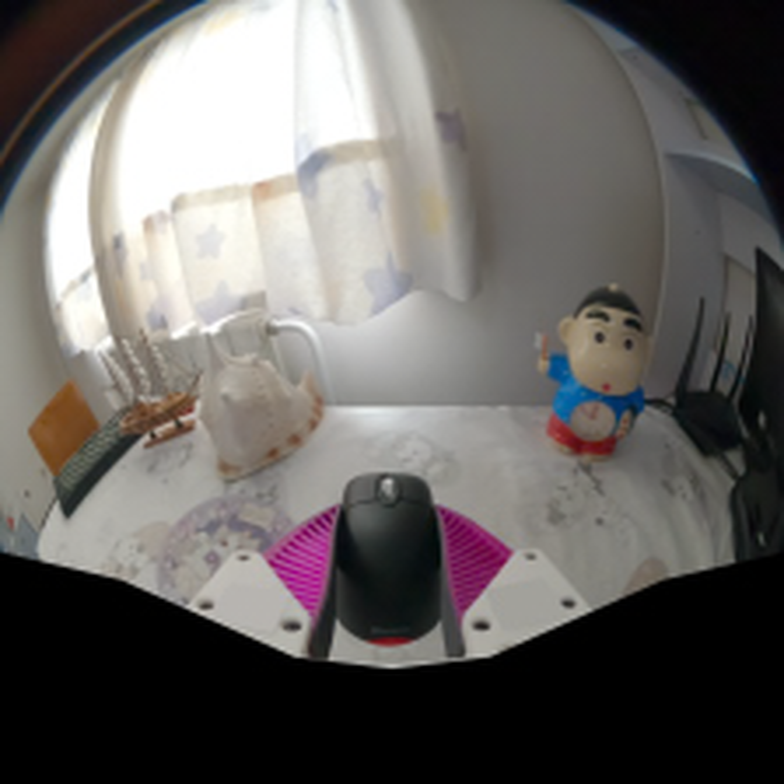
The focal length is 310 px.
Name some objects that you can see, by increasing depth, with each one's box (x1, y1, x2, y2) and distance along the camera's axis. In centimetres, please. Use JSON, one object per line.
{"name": "cartoon boy figurine", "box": [539, 284, 648, 458], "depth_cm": 31.2}
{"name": "large conch seashell", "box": [200, 336, 322, 480], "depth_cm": 38.4}
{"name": "wooden model sailing ship", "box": [105, 332, 200, 448], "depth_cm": 44.1}

